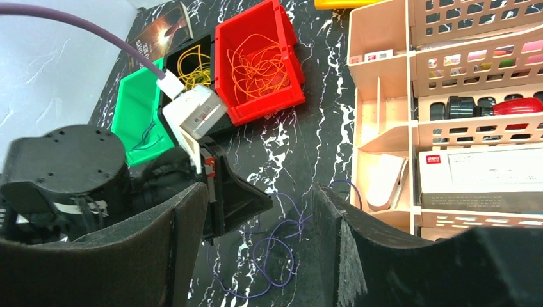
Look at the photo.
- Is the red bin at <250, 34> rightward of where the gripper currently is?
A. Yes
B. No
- B
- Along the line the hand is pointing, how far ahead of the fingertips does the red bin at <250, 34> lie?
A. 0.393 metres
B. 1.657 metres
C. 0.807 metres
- A
